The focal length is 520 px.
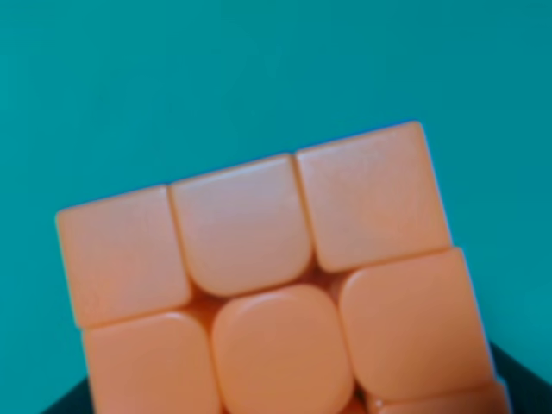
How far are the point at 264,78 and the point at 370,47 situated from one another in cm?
4.4

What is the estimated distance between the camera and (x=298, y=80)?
20.3cm

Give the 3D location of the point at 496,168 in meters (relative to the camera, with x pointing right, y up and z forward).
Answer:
(0.088, 0.017, 0.207)

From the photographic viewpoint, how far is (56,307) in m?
0.194

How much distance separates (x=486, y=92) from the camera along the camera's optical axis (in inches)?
8.18

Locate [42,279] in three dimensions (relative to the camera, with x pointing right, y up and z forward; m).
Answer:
(-0.086, -0.026, 0.194)

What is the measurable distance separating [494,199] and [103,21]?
166mm

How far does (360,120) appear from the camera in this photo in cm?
20.4

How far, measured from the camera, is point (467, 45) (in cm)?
20.8

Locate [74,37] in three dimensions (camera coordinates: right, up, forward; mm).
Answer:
(-75, 65, 198)

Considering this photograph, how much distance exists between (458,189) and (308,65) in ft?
0.251

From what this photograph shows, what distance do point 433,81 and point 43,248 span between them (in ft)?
0.533

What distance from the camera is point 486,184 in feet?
0.678

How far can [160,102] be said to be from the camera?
0.199 metres

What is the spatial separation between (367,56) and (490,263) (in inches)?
3.72

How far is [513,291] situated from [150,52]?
0.554 ft

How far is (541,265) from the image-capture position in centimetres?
20.7

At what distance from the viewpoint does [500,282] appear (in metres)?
0.206
